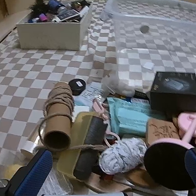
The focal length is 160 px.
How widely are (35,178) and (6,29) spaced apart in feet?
2.802

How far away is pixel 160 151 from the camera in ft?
0.600

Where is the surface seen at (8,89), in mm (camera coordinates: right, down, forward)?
(-259, -26, 404)

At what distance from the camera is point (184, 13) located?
42.4 cm

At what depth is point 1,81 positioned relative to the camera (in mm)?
427

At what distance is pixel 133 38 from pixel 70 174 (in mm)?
281

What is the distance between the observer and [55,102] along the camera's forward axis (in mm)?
279

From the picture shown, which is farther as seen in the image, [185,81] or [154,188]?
[185,81]

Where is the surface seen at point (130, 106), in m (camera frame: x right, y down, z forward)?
(0.068, 0.019, 0.325)

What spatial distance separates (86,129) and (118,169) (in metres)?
0.080

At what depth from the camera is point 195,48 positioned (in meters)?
0.295

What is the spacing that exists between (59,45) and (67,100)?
1.111 feet

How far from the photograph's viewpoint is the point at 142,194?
0.220 m

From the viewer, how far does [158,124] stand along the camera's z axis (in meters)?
0.279

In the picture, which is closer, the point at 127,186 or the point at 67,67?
the point at 127,186

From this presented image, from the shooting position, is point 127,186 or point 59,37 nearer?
point 127,186

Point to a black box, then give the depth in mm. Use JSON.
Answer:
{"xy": [174, 91], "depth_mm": 280}

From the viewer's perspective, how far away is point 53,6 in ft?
1.697

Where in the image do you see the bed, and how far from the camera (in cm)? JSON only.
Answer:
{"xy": [21, 72], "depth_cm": 46.0}

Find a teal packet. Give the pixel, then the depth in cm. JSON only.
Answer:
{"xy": [131, 117], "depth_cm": 30.6}

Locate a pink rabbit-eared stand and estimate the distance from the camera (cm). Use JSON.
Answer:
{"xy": [192, 125], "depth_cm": 22.3}

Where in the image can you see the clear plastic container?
(173, 30)
